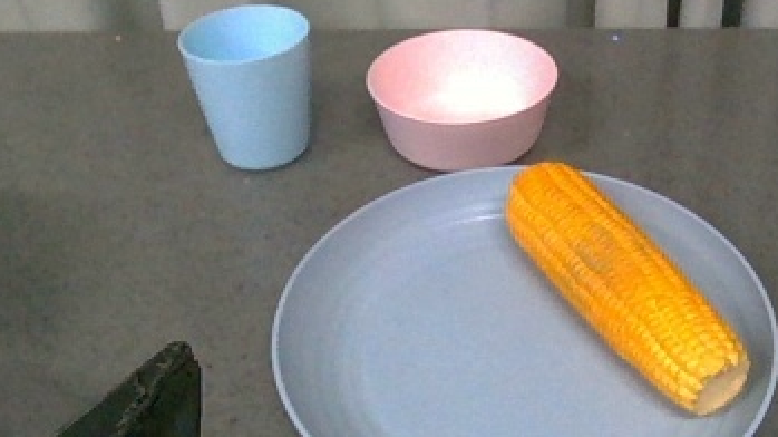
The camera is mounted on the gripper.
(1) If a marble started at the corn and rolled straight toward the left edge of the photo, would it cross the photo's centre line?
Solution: Yes
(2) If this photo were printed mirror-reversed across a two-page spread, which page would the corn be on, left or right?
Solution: Left
